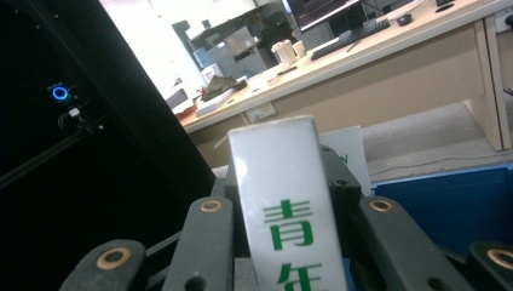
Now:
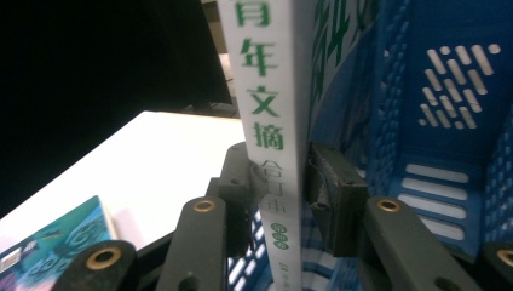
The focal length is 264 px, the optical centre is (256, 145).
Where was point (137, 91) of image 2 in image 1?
[145, 234]
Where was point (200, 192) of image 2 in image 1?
out of view
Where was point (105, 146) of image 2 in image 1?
out of view
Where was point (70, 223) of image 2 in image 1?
out of view
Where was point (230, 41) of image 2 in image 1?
moved
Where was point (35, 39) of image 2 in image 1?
[45, 222]
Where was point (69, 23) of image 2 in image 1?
[75, 195]
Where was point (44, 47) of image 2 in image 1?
[53, 227]
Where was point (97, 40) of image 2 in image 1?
[102, 200]
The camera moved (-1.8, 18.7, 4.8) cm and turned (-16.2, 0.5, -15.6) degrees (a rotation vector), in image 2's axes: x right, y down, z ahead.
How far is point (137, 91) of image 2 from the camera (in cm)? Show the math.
Same point in image 1: (145, 234)
Lens distortion: small
Without the rotation = (145, 234) rotated by (16.2, -0.5, 15.6) degrees = (137, 126)
Shift in y = 126 − 91 = 35 px
Pixels from centre = 126 − 145 = -19 px
Depth = (focal length × move down − pixels from centre × move ahead) ÷ shift = (264 × 18.7 − (-19) × 4.8) ÷ 35 = (4936.8 − (-91.2)) ÷ 35 = 5028 ÷ 35 = 143.7 cm
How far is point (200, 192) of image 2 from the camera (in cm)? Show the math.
Same point in image 1: out of view, so can't triangulate
Depth by eye ≈ 37.7 cm
